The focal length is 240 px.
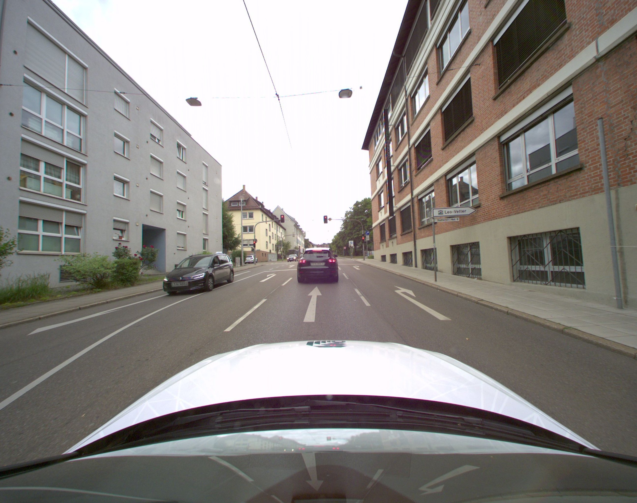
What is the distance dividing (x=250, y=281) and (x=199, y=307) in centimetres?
616

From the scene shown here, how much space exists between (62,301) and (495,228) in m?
16.4

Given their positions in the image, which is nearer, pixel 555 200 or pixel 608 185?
pixel 608 185

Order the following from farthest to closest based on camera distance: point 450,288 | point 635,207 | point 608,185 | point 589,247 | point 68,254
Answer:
point 68,254 → point 450,288 → point 589,247 → point 608,185 → point 635,207

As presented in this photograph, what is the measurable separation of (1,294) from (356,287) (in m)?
12.7

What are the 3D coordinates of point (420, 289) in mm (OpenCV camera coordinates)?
(3726, 1488, 9077)

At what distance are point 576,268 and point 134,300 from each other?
14.4 metres

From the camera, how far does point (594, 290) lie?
5.76m

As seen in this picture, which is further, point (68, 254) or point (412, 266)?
point (412, 266)

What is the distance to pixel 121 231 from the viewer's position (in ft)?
51.3

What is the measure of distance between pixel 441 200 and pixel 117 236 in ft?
64.7

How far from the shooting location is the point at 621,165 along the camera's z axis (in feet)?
17.0

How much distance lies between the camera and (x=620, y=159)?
17.1ft

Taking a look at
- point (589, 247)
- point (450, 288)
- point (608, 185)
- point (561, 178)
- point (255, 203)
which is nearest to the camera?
point (608, 185)

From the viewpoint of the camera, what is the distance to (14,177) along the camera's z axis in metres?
10.1

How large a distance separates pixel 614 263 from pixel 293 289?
887 cm

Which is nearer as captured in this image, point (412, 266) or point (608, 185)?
point (608, 185)

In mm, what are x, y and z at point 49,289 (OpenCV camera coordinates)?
(-10987, 1571, 9588)

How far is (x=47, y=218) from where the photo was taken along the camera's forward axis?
11325 mm

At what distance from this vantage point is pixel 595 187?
5.70m

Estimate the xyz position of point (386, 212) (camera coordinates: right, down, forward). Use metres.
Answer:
(6.64, -3.86, 24.95)

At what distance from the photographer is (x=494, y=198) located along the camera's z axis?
29.9 feet

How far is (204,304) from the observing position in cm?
729
